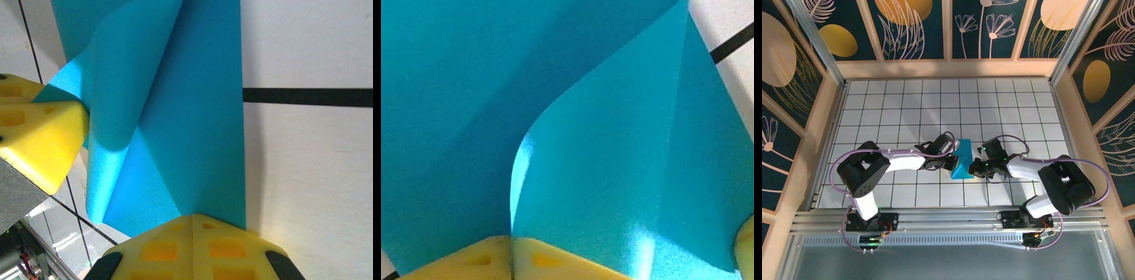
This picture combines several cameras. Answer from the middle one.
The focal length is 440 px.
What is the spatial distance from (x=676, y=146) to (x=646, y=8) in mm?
37

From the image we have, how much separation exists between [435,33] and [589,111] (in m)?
0.042

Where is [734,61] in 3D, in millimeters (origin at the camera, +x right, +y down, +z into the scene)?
(47, -23, 133)

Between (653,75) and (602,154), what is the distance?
2.5 centimetres

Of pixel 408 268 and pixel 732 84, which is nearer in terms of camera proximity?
pixel 408 268

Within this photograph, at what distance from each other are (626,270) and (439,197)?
5.1 centimetres

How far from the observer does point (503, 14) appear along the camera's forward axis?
99 millimetres

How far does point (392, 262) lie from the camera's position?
0.296 feet

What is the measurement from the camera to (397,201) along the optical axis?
0.090 m

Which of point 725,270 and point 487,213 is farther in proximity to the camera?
point 725,270

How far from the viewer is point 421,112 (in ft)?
0.301

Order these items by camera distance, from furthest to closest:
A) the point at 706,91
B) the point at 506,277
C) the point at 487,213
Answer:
the point at 706,91 → the point at 487,213 → the point at 506,277

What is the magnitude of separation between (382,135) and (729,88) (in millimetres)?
96

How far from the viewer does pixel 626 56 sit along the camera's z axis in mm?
114

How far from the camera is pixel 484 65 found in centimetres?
9.7

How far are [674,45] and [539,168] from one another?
0.164ft

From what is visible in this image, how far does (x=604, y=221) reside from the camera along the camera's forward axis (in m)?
0.112

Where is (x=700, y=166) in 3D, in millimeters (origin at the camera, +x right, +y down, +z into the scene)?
(36, 7, 128)

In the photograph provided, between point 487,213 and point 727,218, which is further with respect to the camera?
point 727,218

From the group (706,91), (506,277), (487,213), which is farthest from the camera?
(706,91)

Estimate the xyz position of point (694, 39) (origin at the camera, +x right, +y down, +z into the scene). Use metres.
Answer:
(0.034, -0.028, 0.125)

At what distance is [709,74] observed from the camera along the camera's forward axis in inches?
5.04

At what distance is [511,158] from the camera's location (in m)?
0.101
